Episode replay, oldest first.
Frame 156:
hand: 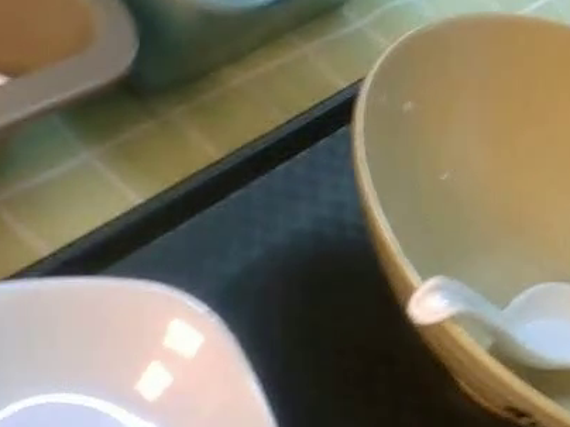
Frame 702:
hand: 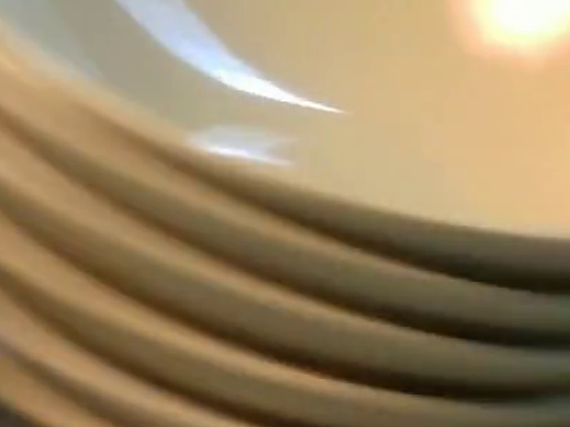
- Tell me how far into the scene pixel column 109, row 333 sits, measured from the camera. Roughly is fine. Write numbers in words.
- twenty-five centimetres
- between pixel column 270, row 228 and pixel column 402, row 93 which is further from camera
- pixel column 402, row 93
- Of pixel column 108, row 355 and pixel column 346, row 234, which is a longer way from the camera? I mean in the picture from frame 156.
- pixel column 346, row 234
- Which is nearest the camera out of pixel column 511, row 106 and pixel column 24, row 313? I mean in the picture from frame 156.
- pixel column 24, row 313
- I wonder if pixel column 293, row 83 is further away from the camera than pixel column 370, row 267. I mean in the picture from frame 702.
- yes
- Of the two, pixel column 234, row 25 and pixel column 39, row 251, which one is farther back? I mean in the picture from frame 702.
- pixel column 234, row 25
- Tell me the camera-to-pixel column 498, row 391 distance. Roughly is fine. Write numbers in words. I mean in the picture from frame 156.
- forty-three centimetres
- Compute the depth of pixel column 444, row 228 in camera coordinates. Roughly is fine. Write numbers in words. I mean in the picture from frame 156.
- fifty-three centimetres
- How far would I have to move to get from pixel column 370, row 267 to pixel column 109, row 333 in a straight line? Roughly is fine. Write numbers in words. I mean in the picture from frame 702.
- five centimetres
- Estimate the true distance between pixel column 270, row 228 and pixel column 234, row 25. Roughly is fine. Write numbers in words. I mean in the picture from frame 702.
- seventeen centimetres
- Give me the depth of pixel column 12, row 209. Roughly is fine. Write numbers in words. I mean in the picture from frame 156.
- forty-nine centimetres
